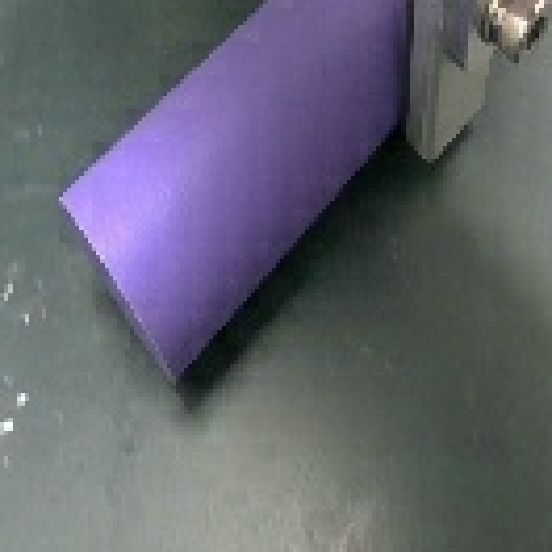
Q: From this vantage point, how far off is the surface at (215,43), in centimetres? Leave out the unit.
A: 16.5
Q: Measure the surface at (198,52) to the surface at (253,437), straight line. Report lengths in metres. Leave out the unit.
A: 0.077
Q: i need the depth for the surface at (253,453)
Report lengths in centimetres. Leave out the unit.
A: 12.6
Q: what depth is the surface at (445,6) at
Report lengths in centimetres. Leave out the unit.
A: 11.7
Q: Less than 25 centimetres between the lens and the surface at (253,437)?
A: Yes
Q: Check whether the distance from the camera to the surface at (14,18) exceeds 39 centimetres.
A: No
